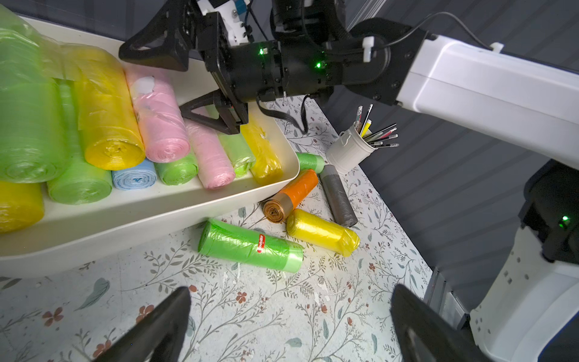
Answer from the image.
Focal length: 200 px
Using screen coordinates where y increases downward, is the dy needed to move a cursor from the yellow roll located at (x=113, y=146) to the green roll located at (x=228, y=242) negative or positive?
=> positive
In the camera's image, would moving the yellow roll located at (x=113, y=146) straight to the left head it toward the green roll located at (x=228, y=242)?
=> no
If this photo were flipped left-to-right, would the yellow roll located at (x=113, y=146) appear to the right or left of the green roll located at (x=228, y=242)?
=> right
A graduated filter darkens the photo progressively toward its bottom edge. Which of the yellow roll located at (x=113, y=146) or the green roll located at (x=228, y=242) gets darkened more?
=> the green roll
